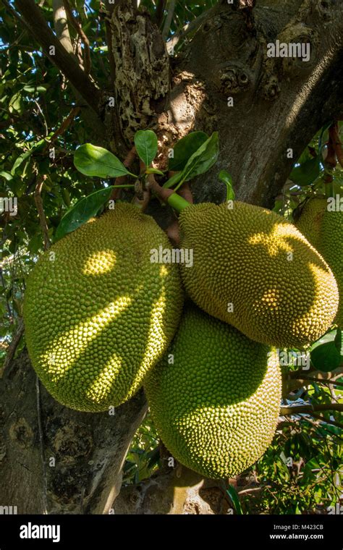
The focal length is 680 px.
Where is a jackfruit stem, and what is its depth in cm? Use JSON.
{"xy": [168, 195], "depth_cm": 132.1}
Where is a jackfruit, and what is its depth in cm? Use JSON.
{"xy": [100, 310], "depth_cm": 116.2}
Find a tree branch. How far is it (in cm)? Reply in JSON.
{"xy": [41, 210], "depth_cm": 162.0}
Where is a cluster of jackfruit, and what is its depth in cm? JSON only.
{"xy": [208, 349], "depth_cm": 122.8}
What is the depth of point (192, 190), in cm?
138.2
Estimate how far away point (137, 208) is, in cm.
131.0
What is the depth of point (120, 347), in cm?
117.4
